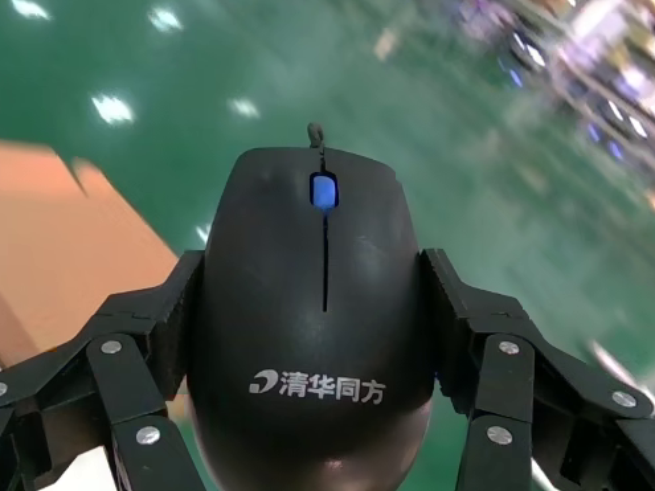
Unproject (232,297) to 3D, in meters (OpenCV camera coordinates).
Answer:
(-0.022, 0.012, 0.130)

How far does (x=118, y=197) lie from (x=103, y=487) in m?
0.306

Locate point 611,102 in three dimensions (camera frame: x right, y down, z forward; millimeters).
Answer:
(2400, -1213, 5087)

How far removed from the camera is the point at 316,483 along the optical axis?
0.119m

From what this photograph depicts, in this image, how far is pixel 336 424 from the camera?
120mm

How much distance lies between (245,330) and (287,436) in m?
0.024

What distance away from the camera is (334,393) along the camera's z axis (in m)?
0.121

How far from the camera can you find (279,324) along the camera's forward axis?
125mm

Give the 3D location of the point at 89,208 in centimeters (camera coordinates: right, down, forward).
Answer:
(-22.9, -3.6, 53.8)

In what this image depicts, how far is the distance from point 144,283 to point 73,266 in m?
0.069

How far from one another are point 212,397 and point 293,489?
0.085ft

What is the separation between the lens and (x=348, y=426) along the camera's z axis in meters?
0.120

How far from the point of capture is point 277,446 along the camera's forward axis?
11.9 cm

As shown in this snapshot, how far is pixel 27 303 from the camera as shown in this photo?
15.49 inches

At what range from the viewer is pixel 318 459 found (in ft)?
0.390

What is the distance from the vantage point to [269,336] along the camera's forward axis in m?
0.124
